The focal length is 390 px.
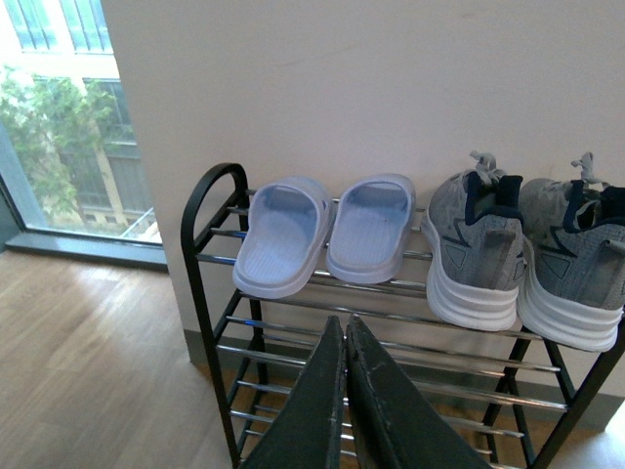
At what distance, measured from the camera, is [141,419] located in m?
0.88

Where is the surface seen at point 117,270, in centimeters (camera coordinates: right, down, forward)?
(-69.8, 11.1, 138.4)

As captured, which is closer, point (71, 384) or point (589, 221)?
point (589, 221)

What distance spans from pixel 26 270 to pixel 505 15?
5.337ft

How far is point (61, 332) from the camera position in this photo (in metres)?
1.14

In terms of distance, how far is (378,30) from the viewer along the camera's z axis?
454 millimetres

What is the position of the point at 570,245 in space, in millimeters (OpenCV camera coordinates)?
(214, 5, 320)

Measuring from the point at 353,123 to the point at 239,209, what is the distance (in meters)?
0.19

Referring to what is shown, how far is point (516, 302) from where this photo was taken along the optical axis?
1.185ft

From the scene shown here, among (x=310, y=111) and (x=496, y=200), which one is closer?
(x=496, y=200)

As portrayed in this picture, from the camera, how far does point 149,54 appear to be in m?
0.52

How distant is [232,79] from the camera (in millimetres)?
517

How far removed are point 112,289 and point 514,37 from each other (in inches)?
51.23

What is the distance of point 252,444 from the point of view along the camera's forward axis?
0.76 metres

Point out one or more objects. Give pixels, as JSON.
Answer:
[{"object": "shoe rack", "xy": [210, 195]}]

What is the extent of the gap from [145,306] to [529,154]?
44.64 inches

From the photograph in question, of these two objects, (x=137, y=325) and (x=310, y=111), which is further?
(x=137, y=325)

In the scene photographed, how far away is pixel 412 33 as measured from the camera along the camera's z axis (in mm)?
448
